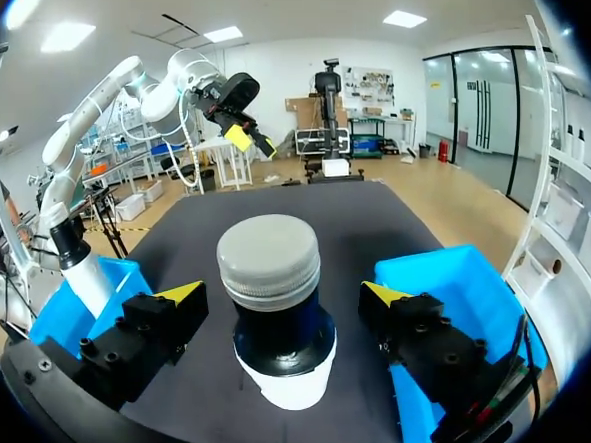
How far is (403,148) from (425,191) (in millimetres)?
2018

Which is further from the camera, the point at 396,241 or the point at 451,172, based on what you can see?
the point at 451,172

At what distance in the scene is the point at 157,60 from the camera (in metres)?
2.541

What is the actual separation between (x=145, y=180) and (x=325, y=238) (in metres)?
4.685

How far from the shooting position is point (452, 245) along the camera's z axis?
4.730ft

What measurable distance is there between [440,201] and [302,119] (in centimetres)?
278.8

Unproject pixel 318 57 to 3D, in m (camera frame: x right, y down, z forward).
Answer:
(0.469, -3.210, 3.220)

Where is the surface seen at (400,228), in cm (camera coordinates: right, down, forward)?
(22.4, 1.7, 41.4)

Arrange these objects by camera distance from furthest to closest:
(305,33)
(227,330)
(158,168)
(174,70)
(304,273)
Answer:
(158,168) → (305,33) → (174,70) → (227,330) → (304,273)

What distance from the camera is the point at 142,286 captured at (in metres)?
0.254

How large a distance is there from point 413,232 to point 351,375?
32.1 centimetres

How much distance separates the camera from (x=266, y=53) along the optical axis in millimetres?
3140

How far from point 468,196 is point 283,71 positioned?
384.8 centimetres

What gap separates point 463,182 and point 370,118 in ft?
7.048

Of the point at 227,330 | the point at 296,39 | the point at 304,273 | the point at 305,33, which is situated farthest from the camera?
the point at 296,39

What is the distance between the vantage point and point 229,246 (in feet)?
0.256

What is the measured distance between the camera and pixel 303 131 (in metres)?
3.440

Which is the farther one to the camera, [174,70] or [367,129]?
[367,129]

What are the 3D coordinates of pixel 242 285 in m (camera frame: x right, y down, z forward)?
(-0.018, 0.022, 0.070)

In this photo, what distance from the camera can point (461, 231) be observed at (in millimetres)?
1566

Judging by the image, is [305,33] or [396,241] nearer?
[396,241]

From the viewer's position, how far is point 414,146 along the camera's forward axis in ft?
13.312

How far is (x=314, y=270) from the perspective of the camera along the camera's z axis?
0.078 meters
